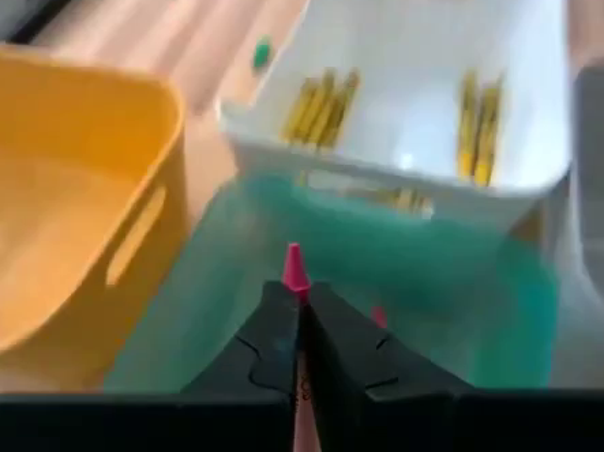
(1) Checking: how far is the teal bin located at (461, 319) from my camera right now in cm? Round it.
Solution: 20 centimeters
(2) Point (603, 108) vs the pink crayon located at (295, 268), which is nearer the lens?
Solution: the pink crayon located at (295, 268)
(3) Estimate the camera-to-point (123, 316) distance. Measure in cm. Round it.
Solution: 18 centimeters
